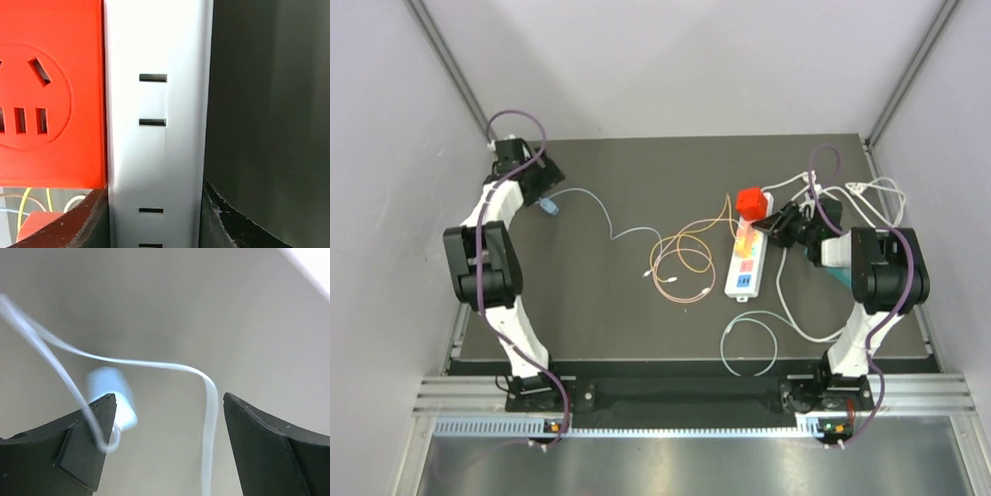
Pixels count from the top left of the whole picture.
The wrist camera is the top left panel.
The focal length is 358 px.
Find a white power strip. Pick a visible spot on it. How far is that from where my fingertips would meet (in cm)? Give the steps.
Where the fingertips would meet: pixel (156, 185), depth ≈ 14.9 cm
White power strip: pixel (157, 143), depth ≈ 10.7 cm
Ahead = object depth - fingertip depth = 10.7 - 14.9 = -4.2 cm
Right of the fingertips ≈ 0.1 cm
Down from the fingertips ≈ -1.8 cm
Straight-line distance = sqrt(ahead^2 + right^2 + down^2) = sqrt((-4.2)^2 + 0.1^2 + (-1.8)^2) = 4.6 cm
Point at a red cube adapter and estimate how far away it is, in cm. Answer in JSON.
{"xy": [11, 88], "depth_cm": 10.4}
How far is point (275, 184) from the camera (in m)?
0.14
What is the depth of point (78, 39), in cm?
10.0
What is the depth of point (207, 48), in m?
0.10
